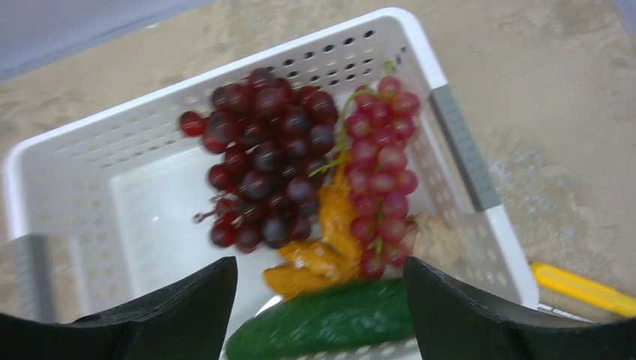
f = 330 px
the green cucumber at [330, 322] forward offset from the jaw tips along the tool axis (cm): 0.6
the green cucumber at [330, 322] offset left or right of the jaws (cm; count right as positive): 0.6
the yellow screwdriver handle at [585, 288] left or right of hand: right
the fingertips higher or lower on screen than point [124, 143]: lower
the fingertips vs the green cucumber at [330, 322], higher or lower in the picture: higher
